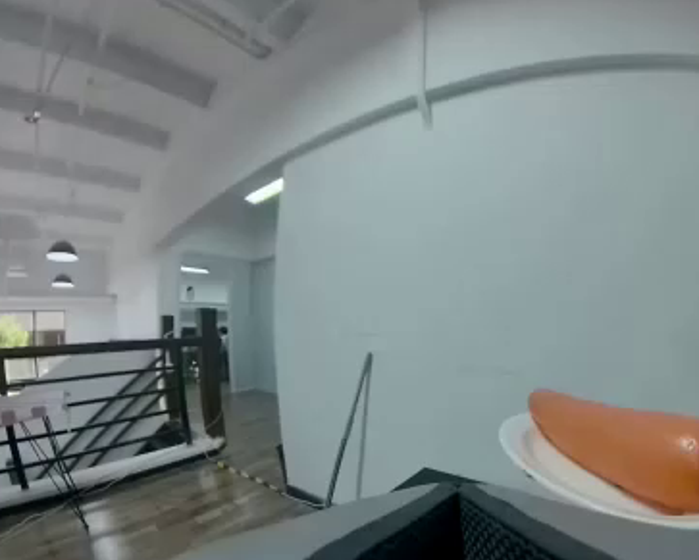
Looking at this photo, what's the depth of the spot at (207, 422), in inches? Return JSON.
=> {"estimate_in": 98.6}
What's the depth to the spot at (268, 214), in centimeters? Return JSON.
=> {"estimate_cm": 488.3}
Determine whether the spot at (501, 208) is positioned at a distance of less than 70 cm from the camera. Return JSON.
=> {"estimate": false}
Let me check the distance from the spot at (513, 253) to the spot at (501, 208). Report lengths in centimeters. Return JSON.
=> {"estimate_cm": 17.9}
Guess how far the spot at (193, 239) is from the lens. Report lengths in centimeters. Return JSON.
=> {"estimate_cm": 450.9}
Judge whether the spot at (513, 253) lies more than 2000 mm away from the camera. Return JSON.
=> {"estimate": false}
